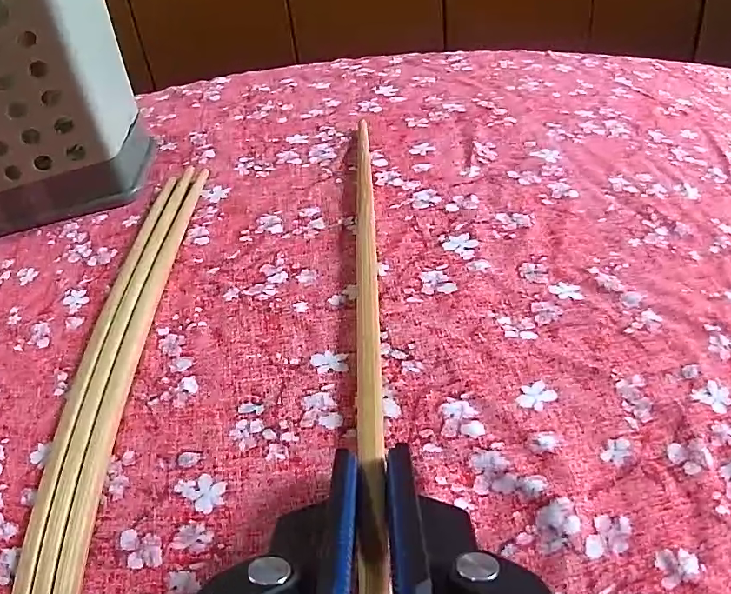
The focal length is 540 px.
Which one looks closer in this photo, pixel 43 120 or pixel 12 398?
pixel 12 398

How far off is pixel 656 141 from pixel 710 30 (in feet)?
4.950

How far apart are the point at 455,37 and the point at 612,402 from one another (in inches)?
52.06

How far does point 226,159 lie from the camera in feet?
0.778

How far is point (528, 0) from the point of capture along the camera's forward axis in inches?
46.32

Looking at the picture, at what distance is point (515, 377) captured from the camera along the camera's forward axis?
5.60 inches

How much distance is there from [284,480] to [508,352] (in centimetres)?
7.1

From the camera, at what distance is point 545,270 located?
172mm

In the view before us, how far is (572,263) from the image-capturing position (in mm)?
173

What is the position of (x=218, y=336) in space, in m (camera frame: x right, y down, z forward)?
(-0.046, 0.012, 0.163)

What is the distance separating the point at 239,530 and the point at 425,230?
119 millimetres

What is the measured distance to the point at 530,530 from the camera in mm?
112

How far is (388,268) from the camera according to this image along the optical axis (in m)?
0.177

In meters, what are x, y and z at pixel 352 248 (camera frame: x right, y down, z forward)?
(-0.005, -0.017, 0.186)

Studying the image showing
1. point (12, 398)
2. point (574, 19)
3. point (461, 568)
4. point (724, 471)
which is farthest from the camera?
point (574, 19)

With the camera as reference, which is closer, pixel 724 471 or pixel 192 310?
pixel 724 471

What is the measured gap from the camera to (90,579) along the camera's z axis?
11.0 cm

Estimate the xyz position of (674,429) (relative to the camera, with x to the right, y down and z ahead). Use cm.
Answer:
(8.4, 3.5, 12.5)

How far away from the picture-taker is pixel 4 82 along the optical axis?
16.9 centimetres

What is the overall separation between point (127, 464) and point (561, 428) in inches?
4.65

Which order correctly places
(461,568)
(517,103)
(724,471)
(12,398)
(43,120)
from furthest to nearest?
(517,103) > (43,120) > (12,398) > (724,471) > (461,568)

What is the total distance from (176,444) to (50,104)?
0.151 metres
